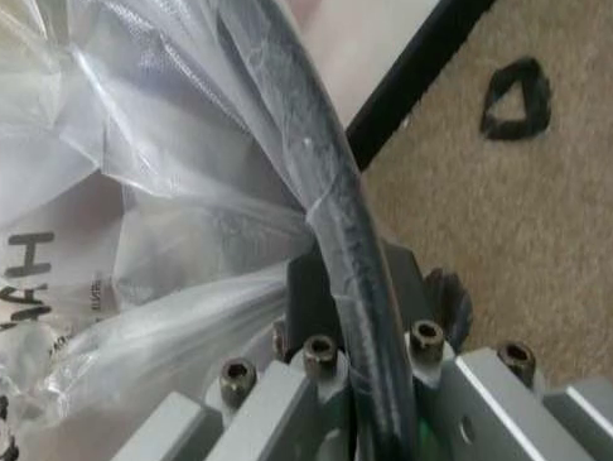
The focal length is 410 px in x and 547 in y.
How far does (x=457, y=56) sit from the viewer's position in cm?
43.0

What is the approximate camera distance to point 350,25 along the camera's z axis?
0.39m

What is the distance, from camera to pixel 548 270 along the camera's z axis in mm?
328

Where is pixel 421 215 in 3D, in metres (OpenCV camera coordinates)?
(0.117, -0.012, 0.421)

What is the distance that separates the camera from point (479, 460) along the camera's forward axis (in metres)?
0.08

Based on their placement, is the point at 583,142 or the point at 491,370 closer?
the point at 491,370

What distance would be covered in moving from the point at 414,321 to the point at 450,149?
1.124 ft

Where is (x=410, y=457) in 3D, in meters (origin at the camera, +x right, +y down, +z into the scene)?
(0.021, 0.035, 0.084)

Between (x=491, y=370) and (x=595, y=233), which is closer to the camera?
(x=491, y=370)

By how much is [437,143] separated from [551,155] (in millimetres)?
109

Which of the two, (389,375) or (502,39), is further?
(502,39)

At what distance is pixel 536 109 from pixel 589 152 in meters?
0.05

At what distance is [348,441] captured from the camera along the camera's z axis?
0.09 m

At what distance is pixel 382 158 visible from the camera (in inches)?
18.50

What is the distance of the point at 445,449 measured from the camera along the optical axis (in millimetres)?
88

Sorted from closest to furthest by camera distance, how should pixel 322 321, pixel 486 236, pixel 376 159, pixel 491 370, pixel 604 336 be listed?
pixel 491 370 → pixel 322 321 → pixel 604 336 → pixel 486 236 → pixel 376 159

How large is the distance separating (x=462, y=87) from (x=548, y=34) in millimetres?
79

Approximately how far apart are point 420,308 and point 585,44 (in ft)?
1.12

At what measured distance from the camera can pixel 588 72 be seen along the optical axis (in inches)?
13.39

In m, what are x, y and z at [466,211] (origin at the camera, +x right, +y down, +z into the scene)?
(0.149, -0.013, 0.388)

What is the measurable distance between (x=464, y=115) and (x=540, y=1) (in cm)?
9.7

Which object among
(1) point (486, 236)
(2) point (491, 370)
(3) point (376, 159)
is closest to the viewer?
(2) point (491, 370)

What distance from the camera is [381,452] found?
0.275 feet
